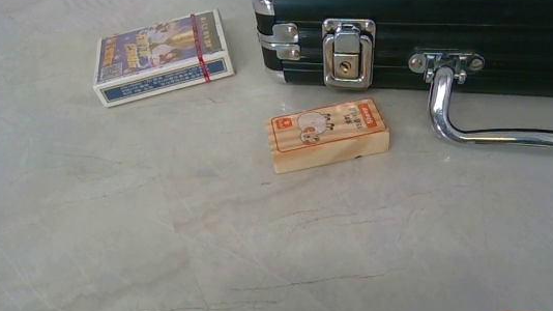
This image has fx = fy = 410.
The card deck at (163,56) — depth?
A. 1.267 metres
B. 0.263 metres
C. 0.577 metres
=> B. 0.263 metres
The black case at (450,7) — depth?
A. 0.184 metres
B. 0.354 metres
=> A. 0.184 metres
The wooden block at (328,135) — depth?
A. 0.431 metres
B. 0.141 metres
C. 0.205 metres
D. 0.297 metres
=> C. 0.205 metres
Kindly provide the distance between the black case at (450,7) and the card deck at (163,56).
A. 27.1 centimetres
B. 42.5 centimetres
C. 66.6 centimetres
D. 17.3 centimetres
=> D. 17.3 centimetres
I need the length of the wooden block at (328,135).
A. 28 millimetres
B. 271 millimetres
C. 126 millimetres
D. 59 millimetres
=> D. 59 millimetres
